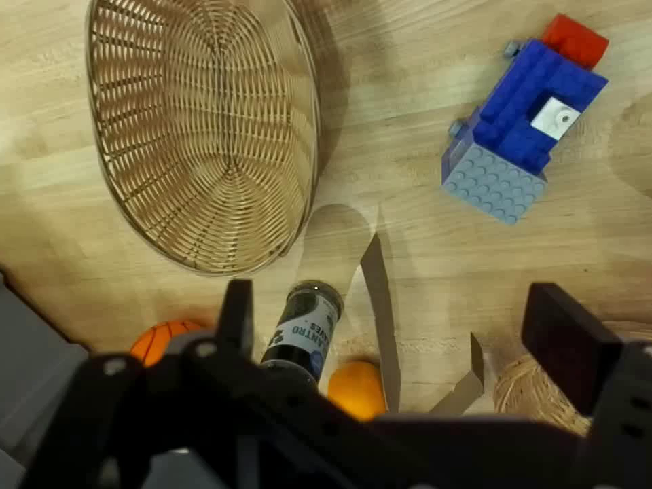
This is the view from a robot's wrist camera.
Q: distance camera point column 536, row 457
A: Roughly 0.087 m
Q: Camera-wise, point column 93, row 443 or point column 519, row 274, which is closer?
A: Point column 93, row 443
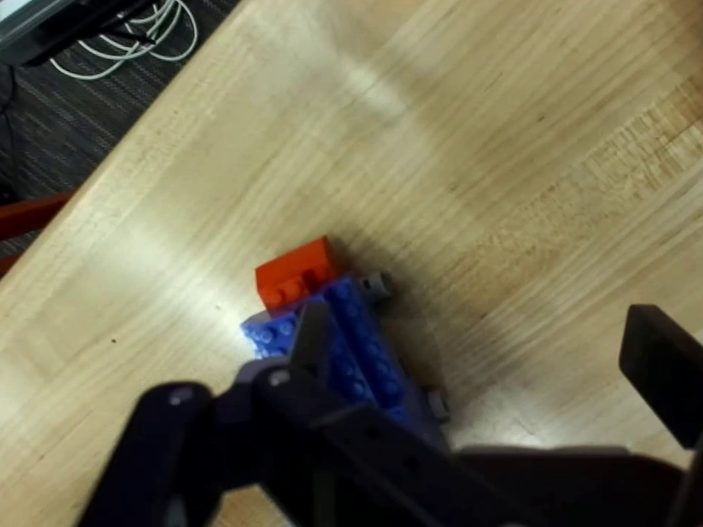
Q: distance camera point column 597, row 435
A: Roughly 0.213 m
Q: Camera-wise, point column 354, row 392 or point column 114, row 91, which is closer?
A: Point column 354, row 392
